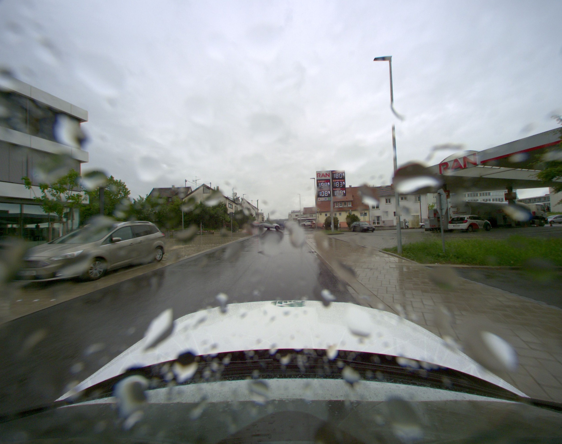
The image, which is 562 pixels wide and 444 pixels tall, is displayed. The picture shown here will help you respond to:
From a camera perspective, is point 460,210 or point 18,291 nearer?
point 18,291

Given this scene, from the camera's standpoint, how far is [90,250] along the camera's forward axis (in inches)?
229

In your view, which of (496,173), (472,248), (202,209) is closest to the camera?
(472,248)

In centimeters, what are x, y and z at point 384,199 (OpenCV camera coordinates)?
(2213, -469, 4652)

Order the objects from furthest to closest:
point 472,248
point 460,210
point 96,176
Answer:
1. point 96,176
2. point 460,210
3. point 472,248

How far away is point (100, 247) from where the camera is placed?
613 cm

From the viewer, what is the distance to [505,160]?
527 inches

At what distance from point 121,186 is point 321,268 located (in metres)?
53.0

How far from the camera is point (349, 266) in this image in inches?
277

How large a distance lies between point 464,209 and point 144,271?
1226 inches

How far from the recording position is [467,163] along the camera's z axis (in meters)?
14.7

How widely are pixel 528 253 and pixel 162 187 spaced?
2452 inches

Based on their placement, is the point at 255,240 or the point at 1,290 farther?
the point at 255,240

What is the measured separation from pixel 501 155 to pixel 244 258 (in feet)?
54.4

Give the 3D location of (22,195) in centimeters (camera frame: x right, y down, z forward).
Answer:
(-2112, -199, 1689)

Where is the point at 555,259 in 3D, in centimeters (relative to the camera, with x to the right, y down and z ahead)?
(785, 111, 609)

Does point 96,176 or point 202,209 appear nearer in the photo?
point 202,209

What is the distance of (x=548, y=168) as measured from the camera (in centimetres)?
873

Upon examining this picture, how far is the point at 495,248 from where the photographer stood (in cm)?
678

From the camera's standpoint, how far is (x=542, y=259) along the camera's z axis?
244 inches

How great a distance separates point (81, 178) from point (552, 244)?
924 inches

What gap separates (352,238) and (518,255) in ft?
34.3

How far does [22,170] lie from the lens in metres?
17.3
